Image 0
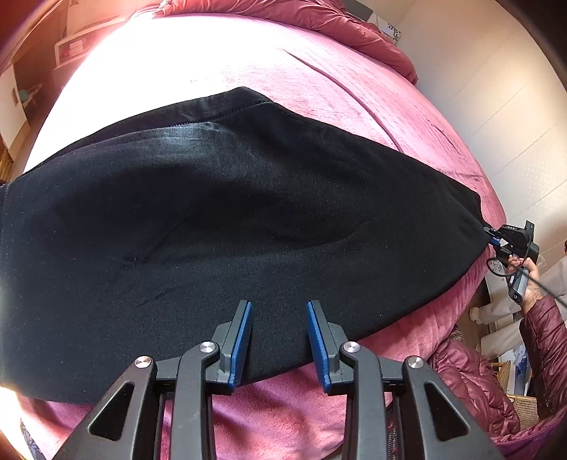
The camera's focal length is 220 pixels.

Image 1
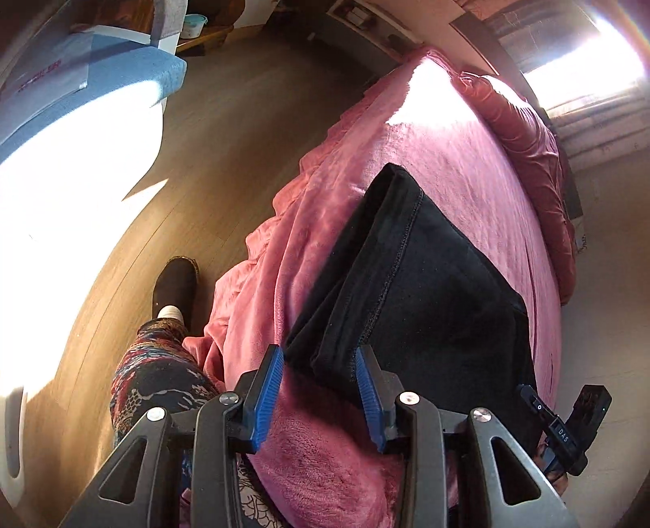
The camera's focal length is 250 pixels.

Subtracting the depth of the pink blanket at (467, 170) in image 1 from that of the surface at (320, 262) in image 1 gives -7 in.
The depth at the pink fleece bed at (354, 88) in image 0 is 15 in.
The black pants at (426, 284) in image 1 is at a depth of 8 in.
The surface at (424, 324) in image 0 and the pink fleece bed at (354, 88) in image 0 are 19 in apart.
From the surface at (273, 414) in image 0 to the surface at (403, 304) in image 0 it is 6 in.
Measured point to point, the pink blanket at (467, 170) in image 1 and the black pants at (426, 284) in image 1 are 14 in apart.
